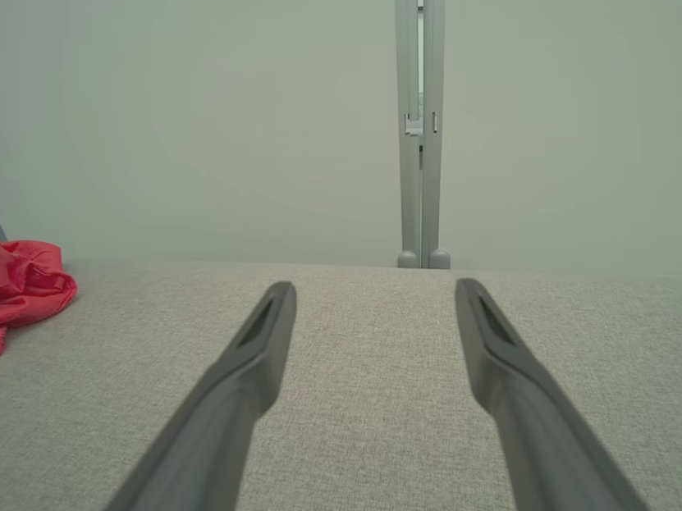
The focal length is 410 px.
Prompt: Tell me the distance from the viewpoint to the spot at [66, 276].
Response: About 450 millimeters from the camera.

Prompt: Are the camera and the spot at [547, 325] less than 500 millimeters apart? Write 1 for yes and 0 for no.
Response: 1

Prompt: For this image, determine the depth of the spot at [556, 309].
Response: The camera is 362 millimeters from the spot at [556, 309].

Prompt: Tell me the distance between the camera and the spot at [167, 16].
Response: Roughly 655 millimeters from the viewpoint.

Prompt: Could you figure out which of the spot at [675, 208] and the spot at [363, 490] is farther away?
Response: The farther one is the spot at [675, 208].

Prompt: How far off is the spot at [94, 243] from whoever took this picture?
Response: The spot at [94, 243] sits about 906 millimeters away.

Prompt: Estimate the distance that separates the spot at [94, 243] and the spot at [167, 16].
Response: About 509 millimeters, straight-line.

